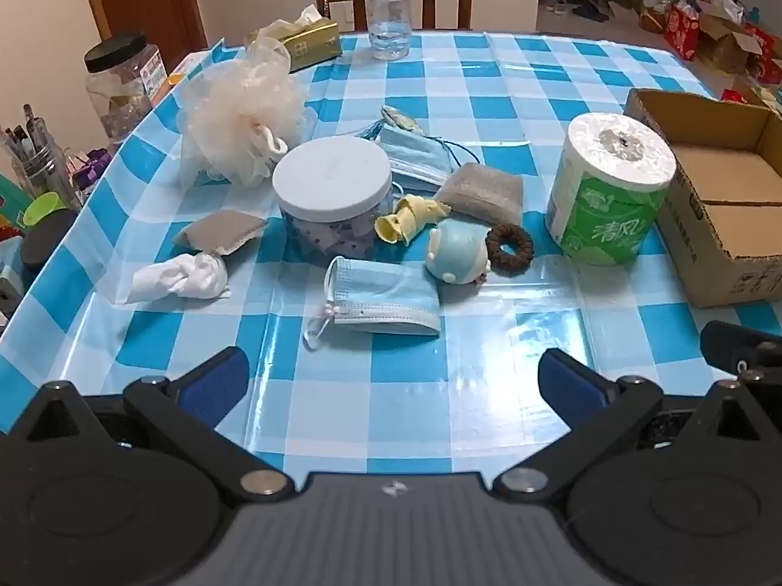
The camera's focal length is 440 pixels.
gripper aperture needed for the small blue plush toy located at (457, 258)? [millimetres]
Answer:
The physical width of the small blue plush toy located at (457, 258) comes out to 48 mm.
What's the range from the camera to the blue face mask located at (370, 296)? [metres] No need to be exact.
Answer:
The blue face mask located at (370, 296) has a depth from the camera of 0.33 m.
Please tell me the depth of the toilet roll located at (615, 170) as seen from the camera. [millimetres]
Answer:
The distance from the camera to the toilet roll located at (615, 170) is 303 mm.
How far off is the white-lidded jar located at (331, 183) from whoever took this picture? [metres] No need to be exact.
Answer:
From the lens, the white-lidded jar located at (331, 183) is about 0.35 m away.
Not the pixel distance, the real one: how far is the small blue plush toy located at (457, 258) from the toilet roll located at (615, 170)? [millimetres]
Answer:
The distance separating the small blue plush toy located at (457, 258) and the toilet roll located at (615, 170) is roughly 140 mm.
